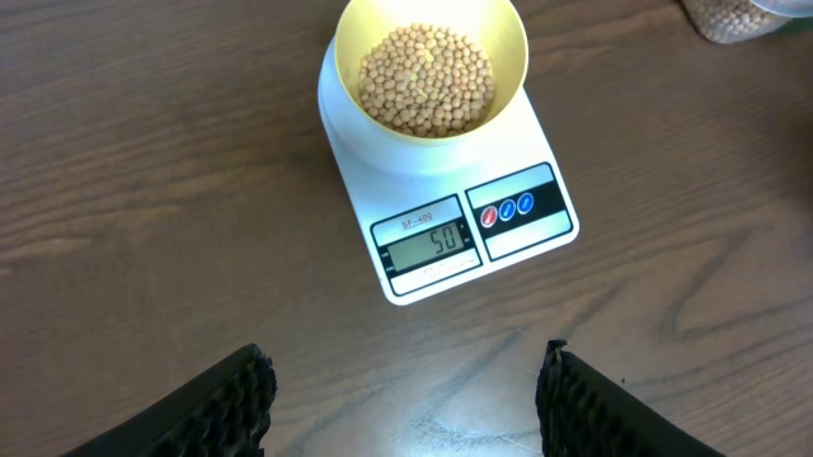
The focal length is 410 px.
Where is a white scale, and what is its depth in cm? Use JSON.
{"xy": [464, 205], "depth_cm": 29.8}
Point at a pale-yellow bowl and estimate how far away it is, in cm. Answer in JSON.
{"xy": [487, 19], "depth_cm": 27.6}
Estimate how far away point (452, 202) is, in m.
0.297
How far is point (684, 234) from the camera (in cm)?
31.8
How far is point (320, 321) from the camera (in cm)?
30.1
